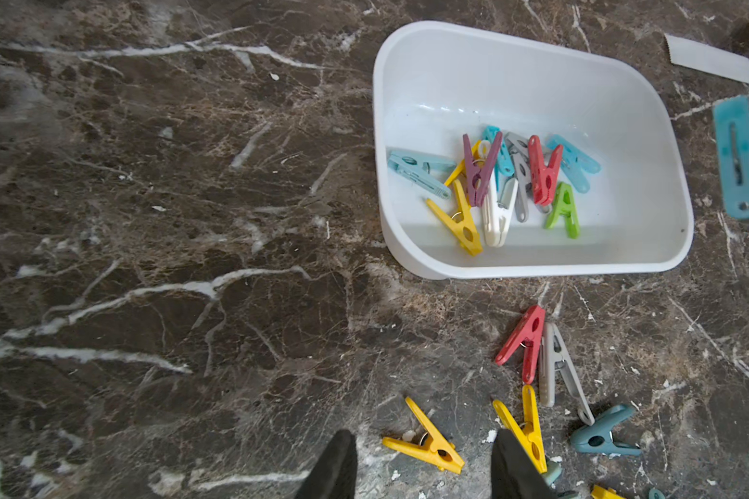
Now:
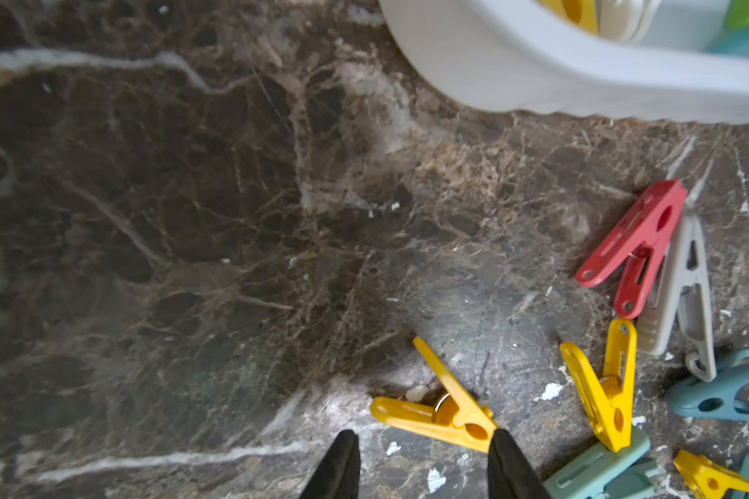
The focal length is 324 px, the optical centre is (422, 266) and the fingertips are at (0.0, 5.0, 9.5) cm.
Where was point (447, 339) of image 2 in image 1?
[424, 400]
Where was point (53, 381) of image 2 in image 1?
[219, 425]
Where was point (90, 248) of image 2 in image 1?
[249, 353]
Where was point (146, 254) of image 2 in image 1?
[274, 355]
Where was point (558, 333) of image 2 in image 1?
[491, 396]
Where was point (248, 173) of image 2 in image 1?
[324, 314]
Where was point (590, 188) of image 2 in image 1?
[495, 311]
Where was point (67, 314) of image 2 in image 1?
[233, 387]
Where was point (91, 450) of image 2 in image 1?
[228, 469]
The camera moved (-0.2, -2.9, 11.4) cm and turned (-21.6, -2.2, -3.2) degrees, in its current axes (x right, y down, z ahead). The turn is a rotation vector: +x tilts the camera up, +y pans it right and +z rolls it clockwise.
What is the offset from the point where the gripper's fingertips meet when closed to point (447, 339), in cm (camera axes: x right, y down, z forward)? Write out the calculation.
Match in image 1: (424, 400)
Lens distortion: small, but non-square pixels can throw off triangulation
Depth ≈ 13.0 cm
Right of the camera ≈ 1.0 cm
Down from the camera ≈ 2.7 cm
From the fingertips = (right, down, depth) - fingertips = (1.0, 2.7, 13.0) - (0.0, 5.0, 9.5) = (1.0, -2.3, 3.5) cm
Is that point where the fingertips would close? no
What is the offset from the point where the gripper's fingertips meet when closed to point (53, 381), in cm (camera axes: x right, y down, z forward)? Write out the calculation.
Match in image 1: (219, 425)
Lens distortion: small
With the camera's turn undone = (219, 425) rotated by (21.6, 2.2, 3.2) degrees = (249, 280)
Shift in x = 249 - 53 = 196 px
Pixels from centre = 249 - 422 = -173 px
Depth = (focal length · move right - pixels from centre · move ahead) / shift = (324 · (-0.2) - (-173) · 11.4) / 196 = (-64.8 - (-1972.2)) / 196 = 1907.4 / 196 = 9.7 cm
Right of the camera ≈ -11.1 cm
Down from the camera ≈ 3.3 cm
From the fingertips = (right, down, depth) - fingertips = (-11.1, 3.3, 9.7) - (0.0, 5.0, 9.5) = (-11.1, -1.7, 0.2) cm
Is that point where the fingertips would close? no
